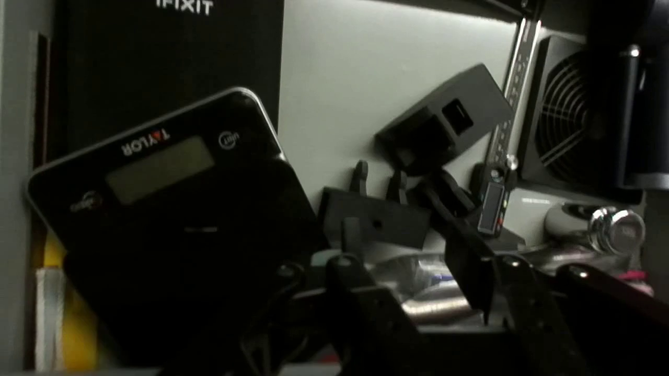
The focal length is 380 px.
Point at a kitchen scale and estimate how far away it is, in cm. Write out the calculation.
Location: (173, 207)
Edges: (73, 283), (296, 177)
Size in pixels = sqrt((296 - 73)**2 + (283 - 177)**2) = 247 px
Real size ~ 15.0 cm
Depth = focal length * real size / size in pixels = 380 * 15.0 / 247 = 23.1 cm
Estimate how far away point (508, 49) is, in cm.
32.0
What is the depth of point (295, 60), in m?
0.29
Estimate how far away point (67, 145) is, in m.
0.23
